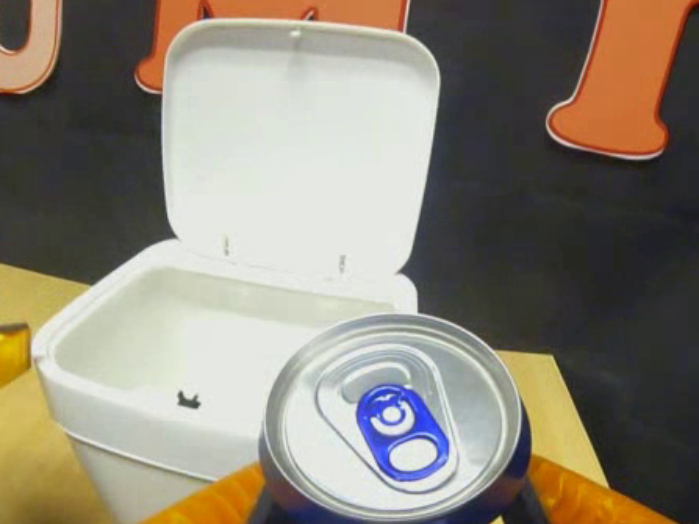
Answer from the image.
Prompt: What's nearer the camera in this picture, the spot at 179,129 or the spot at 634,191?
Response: The spot at 179,129

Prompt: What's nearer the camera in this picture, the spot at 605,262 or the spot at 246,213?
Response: The spot at 246,213

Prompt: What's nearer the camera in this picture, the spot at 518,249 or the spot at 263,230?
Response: The spot at 263,230

